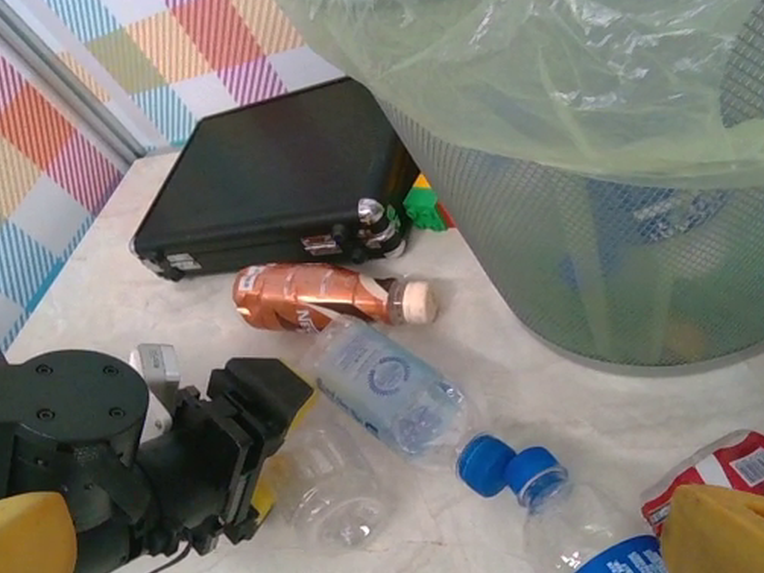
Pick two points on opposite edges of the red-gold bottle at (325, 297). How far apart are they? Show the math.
Real size ≈ 16.3 cm
Edge pixels: (234, 300), (432, 294)
Apparent size = √((432 − 234)² + (300 − 294)²) = 198 px
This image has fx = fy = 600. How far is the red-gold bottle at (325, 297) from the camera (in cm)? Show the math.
Depth = focal length × real size / apparent size = 600 × 16.3 / 198 = 49.4 cm
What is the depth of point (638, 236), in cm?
26.4
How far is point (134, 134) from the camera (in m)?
0.917
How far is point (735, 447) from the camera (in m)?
0.259
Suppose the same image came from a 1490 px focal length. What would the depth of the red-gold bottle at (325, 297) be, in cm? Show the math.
Depth = focal length × real size / apparent size = 1490 × 16.3 / 198 = 122.7 cm
